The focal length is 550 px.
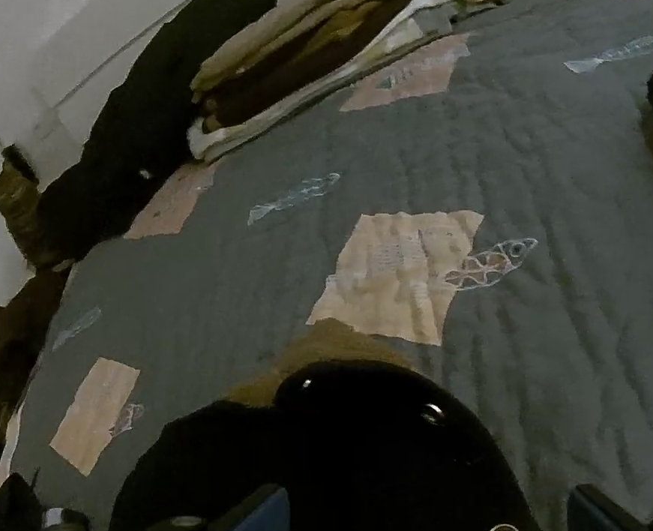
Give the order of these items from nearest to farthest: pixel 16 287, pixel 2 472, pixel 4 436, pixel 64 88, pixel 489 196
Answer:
pixel 489 196
pixel 2 472
pixel 4 436
pixel 64 88
pixel 16 287

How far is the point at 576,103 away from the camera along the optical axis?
25.71 inches

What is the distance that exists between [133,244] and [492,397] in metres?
0.914

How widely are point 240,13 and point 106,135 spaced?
0.417 meters

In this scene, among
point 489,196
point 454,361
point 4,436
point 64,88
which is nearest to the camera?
point 454,361

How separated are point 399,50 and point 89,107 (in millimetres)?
1022

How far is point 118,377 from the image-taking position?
0.830m

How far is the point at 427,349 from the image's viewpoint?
0.515m

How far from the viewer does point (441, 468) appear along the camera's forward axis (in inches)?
12.30

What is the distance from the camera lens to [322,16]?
105.3 cm

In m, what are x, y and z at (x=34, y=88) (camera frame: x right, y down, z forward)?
(-0.951, -0.595, 1.564)

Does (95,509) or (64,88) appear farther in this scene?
(64,88)

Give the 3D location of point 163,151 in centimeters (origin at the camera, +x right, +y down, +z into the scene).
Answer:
(-37.1, -26.4, 121.2)

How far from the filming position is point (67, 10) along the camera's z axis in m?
1.429

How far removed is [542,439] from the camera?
0.383 metres

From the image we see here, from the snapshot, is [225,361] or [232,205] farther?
[232,205]

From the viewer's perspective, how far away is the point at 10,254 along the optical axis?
2.069 meters

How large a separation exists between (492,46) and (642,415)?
0.731m

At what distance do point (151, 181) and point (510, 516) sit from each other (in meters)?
1.140

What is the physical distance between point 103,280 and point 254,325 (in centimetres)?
57.8

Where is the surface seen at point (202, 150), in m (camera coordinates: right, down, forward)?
(-0.271, -0.252, 1.177)

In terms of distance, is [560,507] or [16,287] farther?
[16,287]

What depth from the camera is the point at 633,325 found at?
0.402 metres
